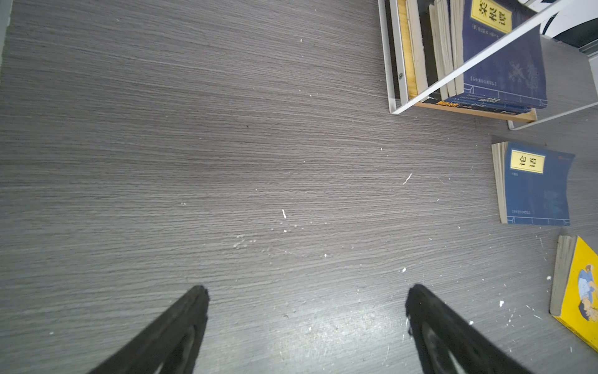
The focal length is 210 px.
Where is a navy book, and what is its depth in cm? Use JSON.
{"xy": [538, 184], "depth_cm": 38.1}
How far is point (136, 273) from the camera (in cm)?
18.5
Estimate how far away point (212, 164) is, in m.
0.22
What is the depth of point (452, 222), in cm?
31.8
